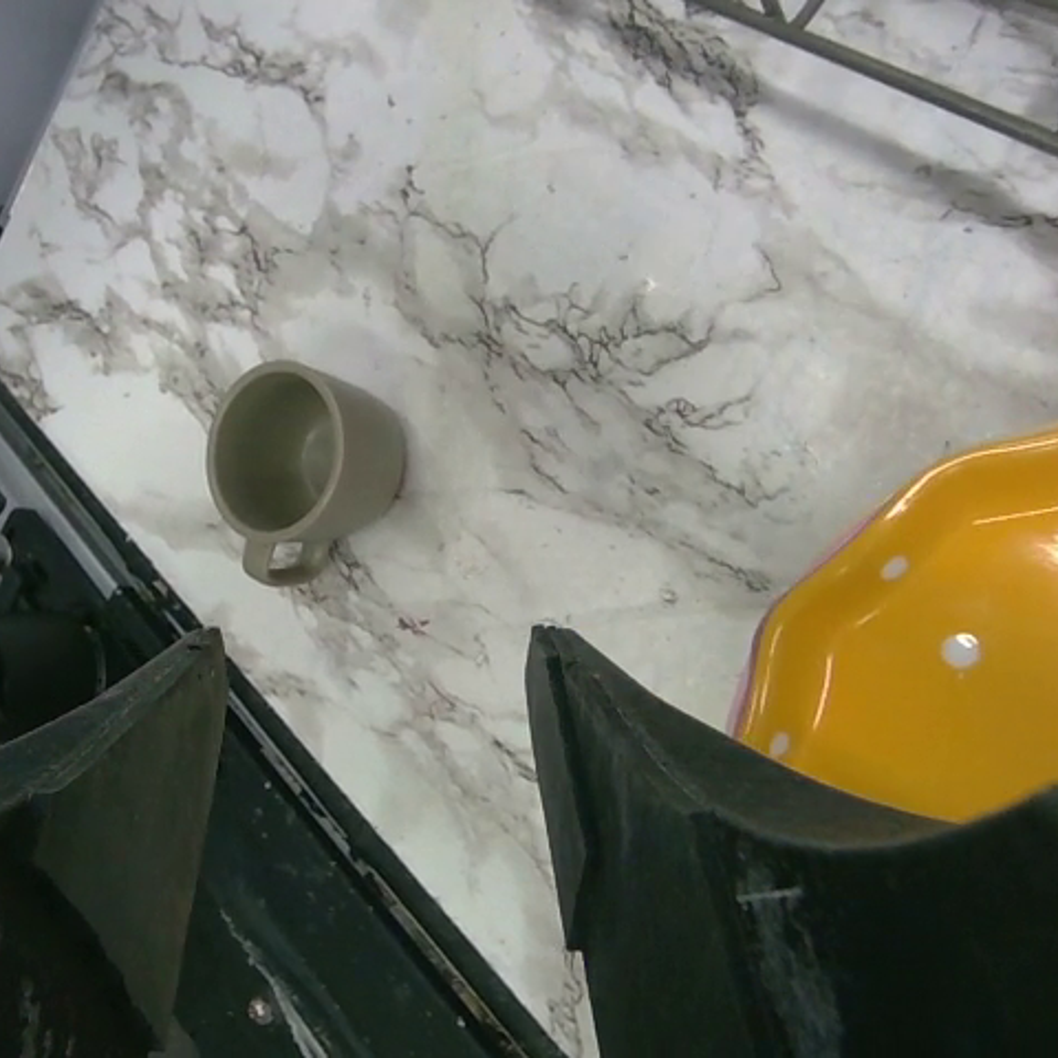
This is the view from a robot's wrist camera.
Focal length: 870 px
Query: Let's figure out how wide the mug at [307, 452] is. (Unit: millimeters)
Result: Approx. 70 millimeters
Query: What's the camera's distance to the orange dotted plate at [933, 671] (millimeters)?
Result: Approx. 210 millimeters
Query: Along the viewing direction, how far away is the mug at [307, 452] (millimeters)?
Result: Approx. 359 millimeters
